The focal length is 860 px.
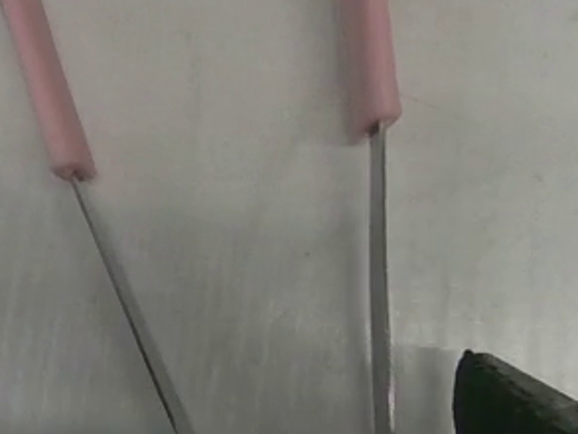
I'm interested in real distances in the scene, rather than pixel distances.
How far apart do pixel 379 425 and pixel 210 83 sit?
0.08m

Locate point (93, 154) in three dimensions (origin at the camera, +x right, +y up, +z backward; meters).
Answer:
(-0.040, 0.013, -0.174)

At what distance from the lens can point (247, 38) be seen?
7.06 inches

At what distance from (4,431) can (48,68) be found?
7.5 centimetres

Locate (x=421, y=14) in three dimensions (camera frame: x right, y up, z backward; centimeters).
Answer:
(2.6, 4.1, -18.1)

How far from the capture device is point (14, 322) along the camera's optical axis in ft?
0.55

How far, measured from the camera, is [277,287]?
0.558 ft

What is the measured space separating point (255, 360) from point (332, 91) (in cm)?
5.6

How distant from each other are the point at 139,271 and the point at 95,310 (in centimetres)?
1.2

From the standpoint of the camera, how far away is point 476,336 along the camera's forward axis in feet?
0.55

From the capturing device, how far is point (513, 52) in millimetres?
179

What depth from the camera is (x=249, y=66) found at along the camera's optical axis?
17.8 cm

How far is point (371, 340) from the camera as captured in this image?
16.8 cm

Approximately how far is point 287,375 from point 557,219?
0.06 m

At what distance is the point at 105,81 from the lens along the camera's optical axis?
6.98 inches

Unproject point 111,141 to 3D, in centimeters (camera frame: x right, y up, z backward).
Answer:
(-3.7, 1.5, -17.5)

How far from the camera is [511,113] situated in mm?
177
